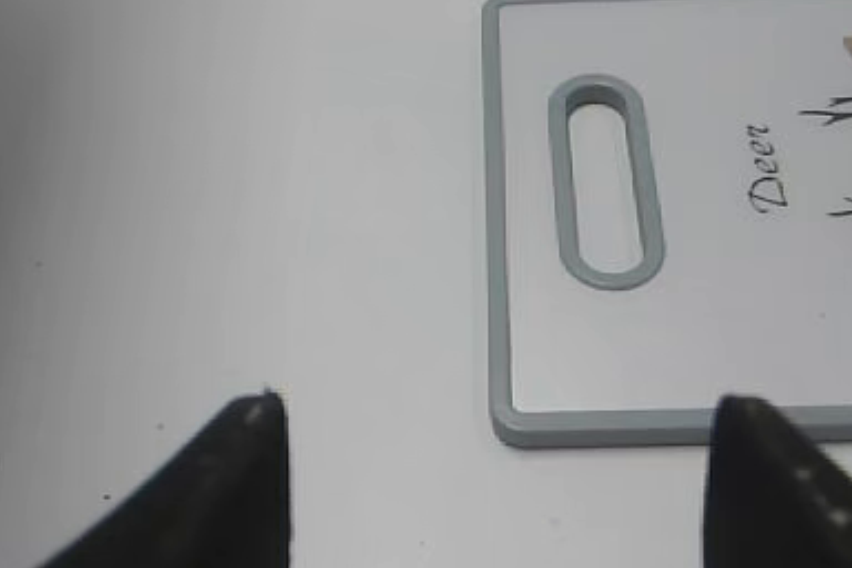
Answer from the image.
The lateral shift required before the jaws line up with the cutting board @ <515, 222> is 1 centimeter to the right.
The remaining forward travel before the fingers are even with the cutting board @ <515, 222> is 30 centimeters.
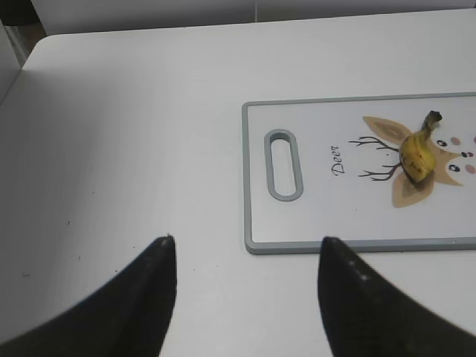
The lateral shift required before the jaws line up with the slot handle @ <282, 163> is 5 centimeters to the right.
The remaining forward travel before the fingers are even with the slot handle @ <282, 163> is 32 centimeters.
